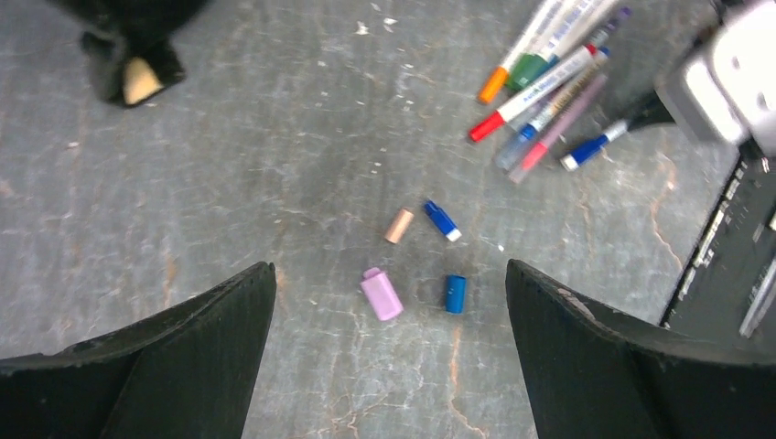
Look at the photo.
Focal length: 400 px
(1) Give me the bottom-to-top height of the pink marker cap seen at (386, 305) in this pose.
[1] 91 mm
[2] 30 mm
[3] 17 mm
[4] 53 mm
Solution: 3
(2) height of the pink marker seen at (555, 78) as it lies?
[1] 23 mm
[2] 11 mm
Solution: 1
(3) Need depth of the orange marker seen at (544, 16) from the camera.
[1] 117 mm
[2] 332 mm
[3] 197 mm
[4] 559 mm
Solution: 2
